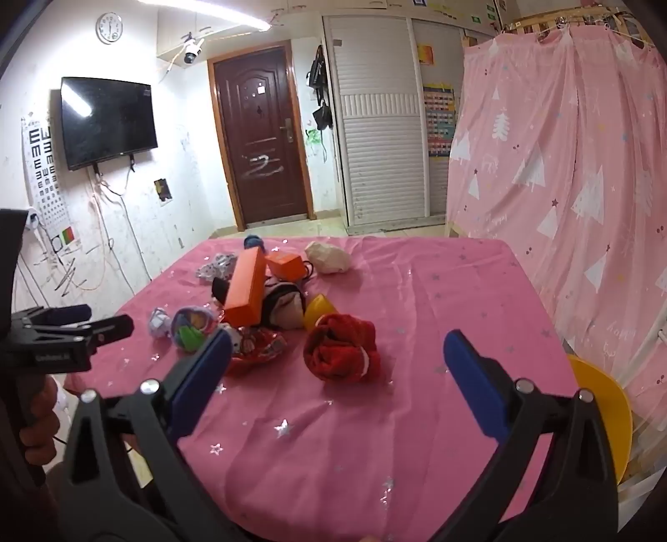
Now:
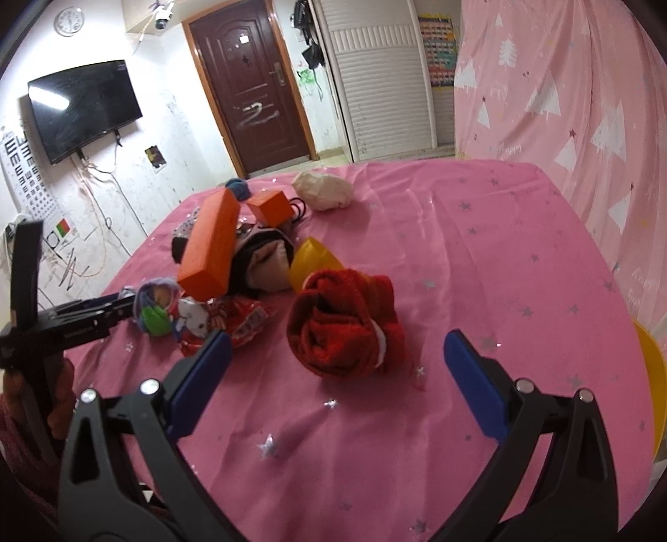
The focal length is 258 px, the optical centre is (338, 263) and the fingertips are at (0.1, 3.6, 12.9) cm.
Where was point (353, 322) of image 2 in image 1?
[349, 345]
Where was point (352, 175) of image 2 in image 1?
[350, 247]
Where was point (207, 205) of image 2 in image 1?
[245, 257]
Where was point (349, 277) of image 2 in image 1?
[348, 319]
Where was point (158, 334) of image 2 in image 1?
[191, 349]
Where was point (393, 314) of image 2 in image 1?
[374, 347]
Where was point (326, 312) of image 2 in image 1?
[332, 339]
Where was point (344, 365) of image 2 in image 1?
[340, 374]
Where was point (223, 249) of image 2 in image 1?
[257, 292]
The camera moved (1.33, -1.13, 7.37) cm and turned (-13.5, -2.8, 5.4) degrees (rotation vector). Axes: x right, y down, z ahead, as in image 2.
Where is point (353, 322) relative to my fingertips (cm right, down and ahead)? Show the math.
Same point in image 1: (349, 345)
Lens distortion: too large to triangulate
Estimated depth ~ 11.3 cm
Right of the camera = (x - centre x) * depth / focal length = (353 - 338) * 11.3 / 258 = 0.7 cm
Down from the camera = (y - centre y) * depth / focal length = (322 - 263) * 11.3 / 258 = 2.6 cm
Offset = (right, down, depth) - fingertips = (0.7, 2.6, 11.3) - (0.1, 3.6, 12.9) = (0.6, -1.0, -1.6) cm
If I closed now, would that point be between the fingertips? maybe
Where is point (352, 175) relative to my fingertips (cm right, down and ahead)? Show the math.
Same point in image 1: (350, 247)
Lens distortion: small
With the camera's turn undone = (350, 247) rotated by (13.5, 2.8, -5.4) degrees = (359, 182)
Shift in x = 359 - 352 = 7 px, too small to triangulate
Estimated depth ~ 30.3 cm
Right of the camera ~ 1.8 cm
Down from the camera ~ -10.7 cm
Offset = (right, down, depth) - fingertips = (1.8, -10.7, 30.3) - (0.1, 3.6, 12.9) = (1.7, -14.3, 17.4) cm
If I closed now, would that point be between the fingertips? no
